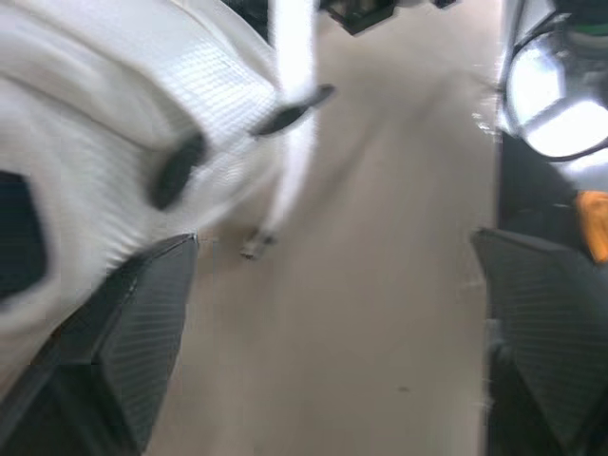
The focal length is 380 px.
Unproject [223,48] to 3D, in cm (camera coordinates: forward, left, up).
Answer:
(9.5, 2.1, 4.5)

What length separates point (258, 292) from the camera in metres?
0.123

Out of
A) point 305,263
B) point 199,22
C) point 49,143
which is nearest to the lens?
point 49,143

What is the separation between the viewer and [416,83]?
271 mm

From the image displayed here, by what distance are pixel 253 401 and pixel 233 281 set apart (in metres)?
0.036

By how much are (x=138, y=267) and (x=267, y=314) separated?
0.057m

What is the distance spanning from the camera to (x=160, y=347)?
2.84 inches

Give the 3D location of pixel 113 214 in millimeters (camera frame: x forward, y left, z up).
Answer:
(75, 38, 2)

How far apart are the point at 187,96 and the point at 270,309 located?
6.9cm

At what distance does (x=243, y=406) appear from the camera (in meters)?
0.101

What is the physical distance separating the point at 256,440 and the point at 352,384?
38mm

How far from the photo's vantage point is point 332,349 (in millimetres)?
126

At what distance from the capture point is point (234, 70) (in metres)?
0.095

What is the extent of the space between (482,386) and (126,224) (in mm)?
147

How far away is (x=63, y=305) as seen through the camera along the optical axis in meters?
0.069

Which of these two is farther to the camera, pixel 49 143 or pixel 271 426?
pixel 271 426

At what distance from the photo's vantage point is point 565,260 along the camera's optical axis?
0.072 metres

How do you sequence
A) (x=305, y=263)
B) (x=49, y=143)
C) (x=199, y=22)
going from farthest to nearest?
(x=305, y=263)
(x=199, y=22)
(x=49, y=143)

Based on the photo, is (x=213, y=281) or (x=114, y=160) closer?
(x=114, y=160)

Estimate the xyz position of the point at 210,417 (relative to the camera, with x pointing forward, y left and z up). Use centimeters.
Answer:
(9.3, 2.4, -4.8)

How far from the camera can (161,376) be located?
0.071 meters

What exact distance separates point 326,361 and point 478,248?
6.0 cm
